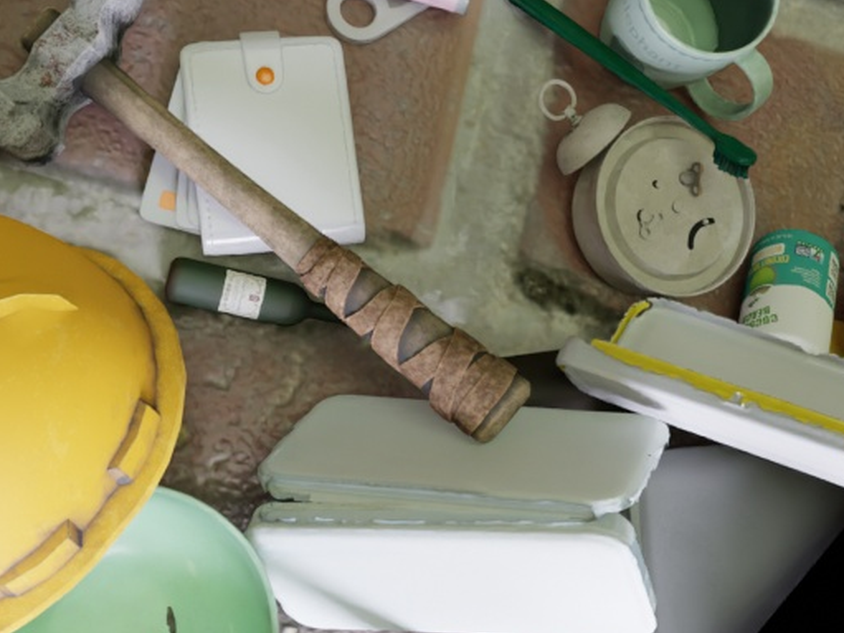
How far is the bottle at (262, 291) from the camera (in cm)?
82.0
